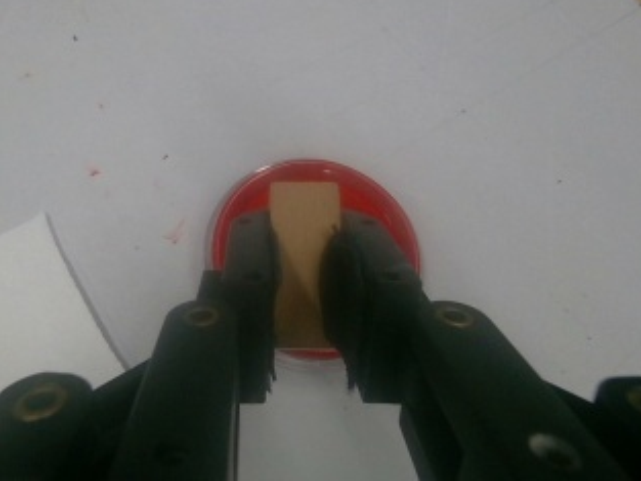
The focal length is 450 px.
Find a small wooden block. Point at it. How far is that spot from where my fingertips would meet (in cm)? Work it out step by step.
Where the fingertips would meet: at (300, 261), depth ≈ 11.2 cm
Small wooden block: at (304, 201), depth ≈ 10.4 cm
Forward = object depth - fingertip depth = 10.4 - 11.2 = -0.8 cm
Right of the fingertips ≈ 0.0 cm
Down from the fingertips ≈ -1.4 cm
Total distance = √(forward² + right² + down²) = √((-0.8)² + 0.0² + (-1.4)²) = 1.6 cm
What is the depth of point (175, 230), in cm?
17.4
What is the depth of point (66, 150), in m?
0.184
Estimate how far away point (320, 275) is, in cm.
9.9
